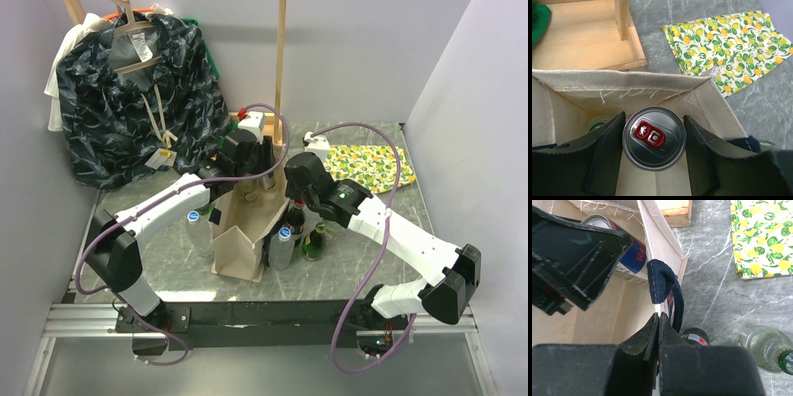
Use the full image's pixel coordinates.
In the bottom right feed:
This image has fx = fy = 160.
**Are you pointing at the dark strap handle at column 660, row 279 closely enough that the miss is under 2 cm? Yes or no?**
No

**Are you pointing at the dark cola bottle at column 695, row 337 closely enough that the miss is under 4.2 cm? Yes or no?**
No

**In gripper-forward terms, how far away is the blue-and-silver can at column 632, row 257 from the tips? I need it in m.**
Approximately 0.085 m

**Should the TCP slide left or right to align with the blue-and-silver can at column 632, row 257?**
Left

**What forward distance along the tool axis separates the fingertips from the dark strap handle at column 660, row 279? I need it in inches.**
Approximately 0.5 in

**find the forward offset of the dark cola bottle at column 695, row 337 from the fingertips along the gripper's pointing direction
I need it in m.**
Approximately 0.024 m

